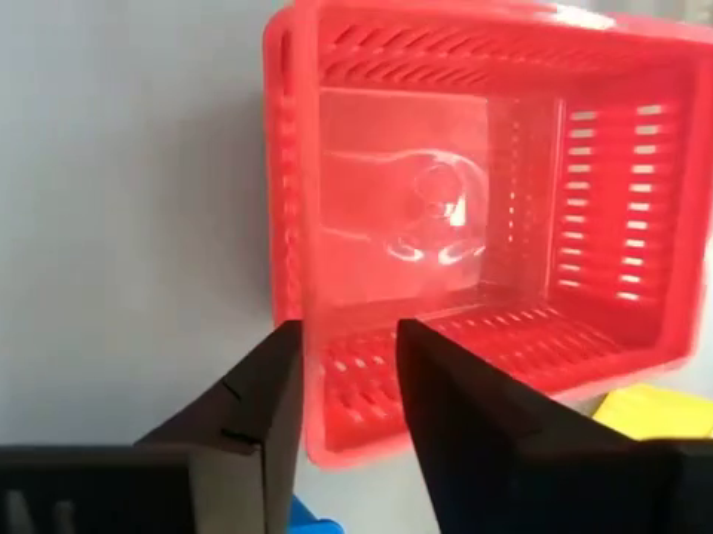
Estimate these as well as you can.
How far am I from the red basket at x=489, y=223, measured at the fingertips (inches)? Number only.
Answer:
4.6
